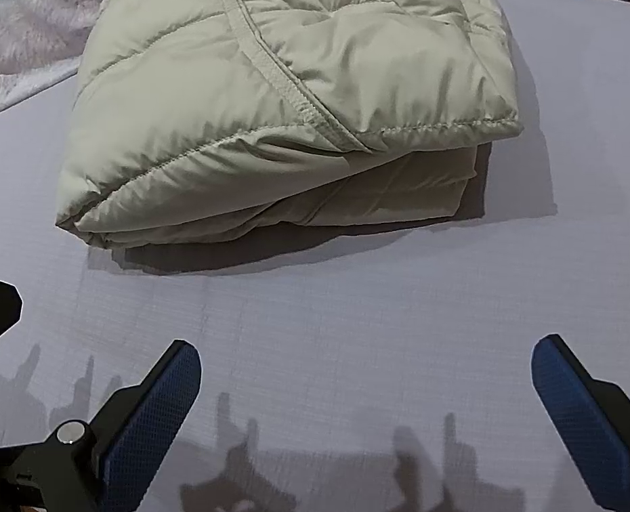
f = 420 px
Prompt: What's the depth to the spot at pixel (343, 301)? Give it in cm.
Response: 24.4 centimeters

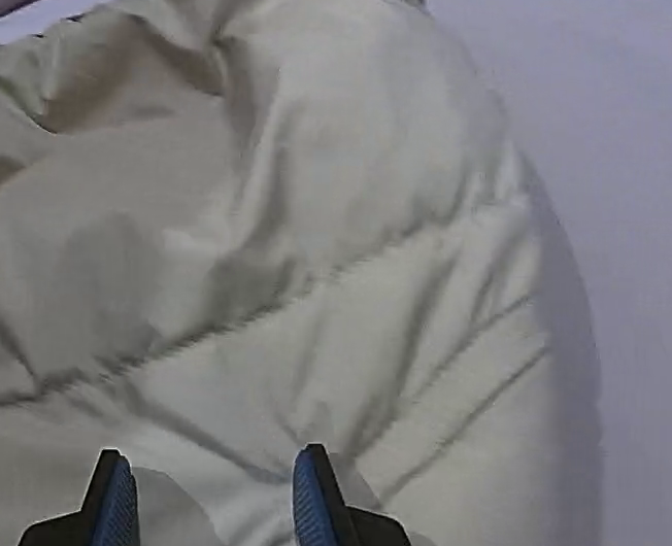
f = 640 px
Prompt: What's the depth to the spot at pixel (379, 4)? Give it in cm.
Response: 17.9 centimeters

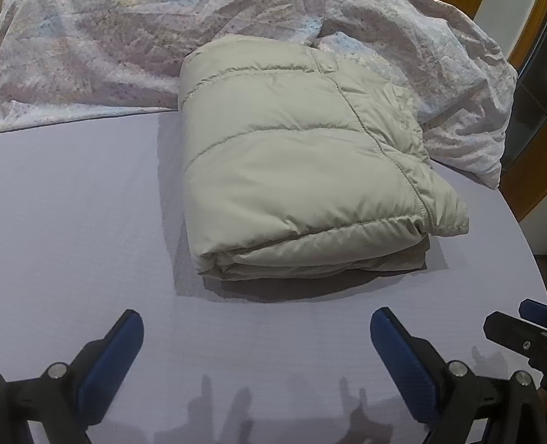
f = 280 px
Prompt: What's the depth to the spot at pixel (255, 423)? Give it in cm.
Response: 17.0 centimeters

